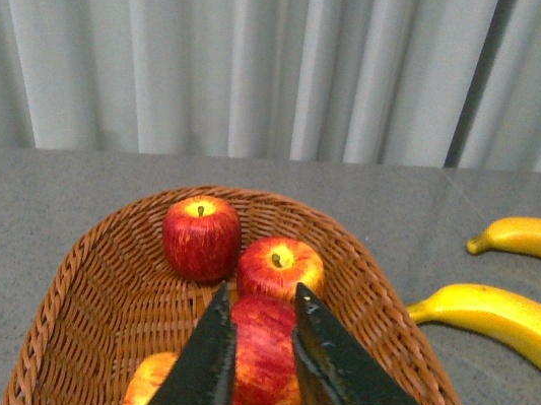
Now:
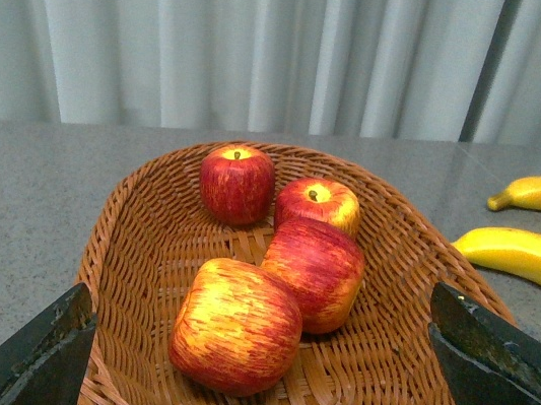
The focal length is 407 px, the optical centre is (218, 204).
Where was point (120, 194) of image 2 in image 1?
[75, 258]
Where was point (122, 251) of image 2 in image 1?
[72, 326]
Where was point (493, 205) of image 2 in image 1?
[473, 249]
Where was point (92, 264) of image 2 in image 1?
[32, 354]
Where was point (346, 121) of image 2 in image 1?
[329, 145]
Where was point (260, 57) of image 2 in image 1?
[238, 83]
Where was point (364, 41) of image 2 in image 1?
[347, 65]
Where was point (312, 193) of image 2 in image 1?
[274, 257]
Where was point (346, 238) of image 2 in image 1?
hidden
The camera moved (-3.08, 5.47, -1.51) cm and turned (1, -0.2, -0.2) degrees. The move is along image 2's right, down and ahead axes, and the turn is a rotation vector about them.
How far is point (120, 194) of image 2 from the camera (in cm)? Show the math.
In image 1: (75, 258)
Lens distortion: small
Without the rotation = (75, 258) rotated by (-1, 0.2, 0.2) degrees = (76, 265)
Shift in y = 265 - 194 = 71 px
Pixels from centre = 265 - 204 = 61 px
Depth = (focal length * move down - pixels from centre * move ahead) / shift = (407 * 5.47 - 61 * (-1.51)) / 71 = (2226.29 - (-92.11)) / 71 = 2318.4 / 71 = 32.7 cm
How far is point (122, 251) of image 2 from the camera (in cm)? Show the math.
In image 1: (72, 326)
Lens distortion: small
Without the rotation = (72, 326) rotated by (-1, 0.2, 0.2) degrees = (72, 333)
Shift in y = 333 - 251 = 82 px
Pixels from centre = 333 - 204 = 129 px
Depth = (focal length * move down - pixels from centre * move ahead) / shift = (407 * 5.47 - 129 * (-1.51)) / 82 = (2226.29 - (-194.79)) / 82 = 2421.08 / 82 = 29.5 cm
